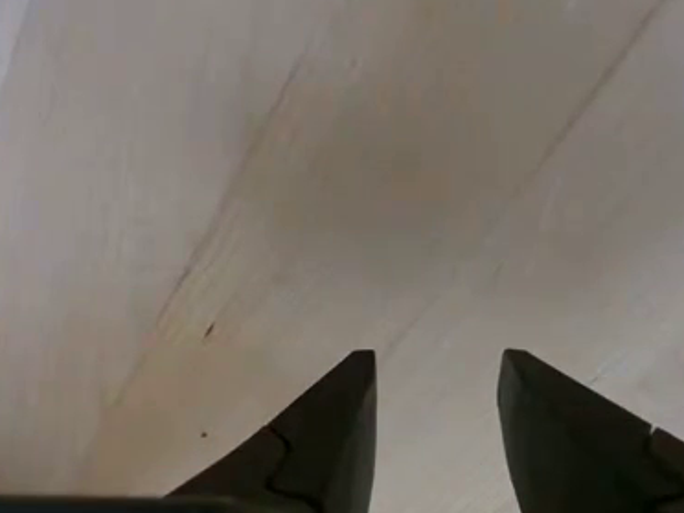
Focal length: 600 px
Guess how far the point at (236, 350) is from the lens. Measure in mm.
132 mm
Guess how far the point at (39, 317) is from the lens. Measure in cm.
13.5 cm
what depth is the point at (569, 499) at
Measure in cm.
7.2 cm
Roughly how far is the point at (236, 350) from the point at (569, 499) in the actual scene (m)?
0.080 m
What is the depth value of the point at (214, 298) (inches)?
5.0 in
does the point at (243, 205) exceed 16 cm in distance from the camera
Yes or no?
no
